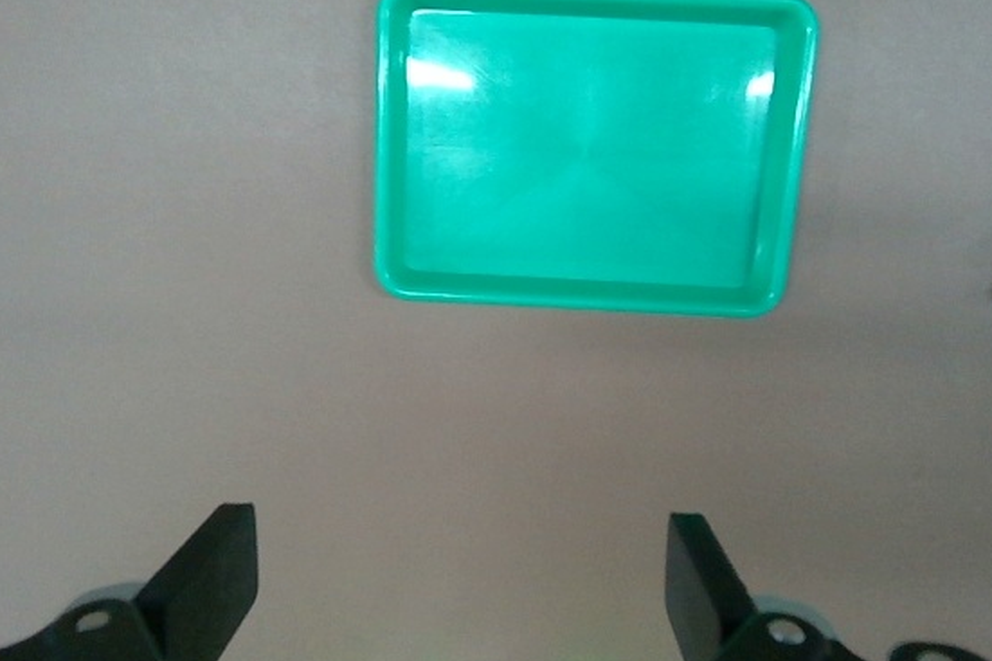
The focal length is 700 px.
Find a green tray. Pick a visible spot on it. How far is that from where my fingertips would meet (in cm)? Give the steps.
Where the fingertips would meet: pixel (462, 552), depth ≈ 16.4 cm
Green tray: pixel (595, 146), depth ≈ 57.3 cm
Ahead = object depth - fingertip depth = 57.3 - 16.4 = 40.9 cm
Right of the fingertips ≈ 8.3 cm
Down from the fingertips ≈ -17.9 cm
Straight-line distance = sqrt(ahead^2 + right^2 + down^2) = sqrt(40.9^2 + 8.3^2 + (-17.9)^2) = 45.4 cm
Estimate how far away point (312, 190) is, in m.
0.586
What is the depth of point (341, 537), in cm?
65.8
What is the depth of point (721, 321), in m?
0.605
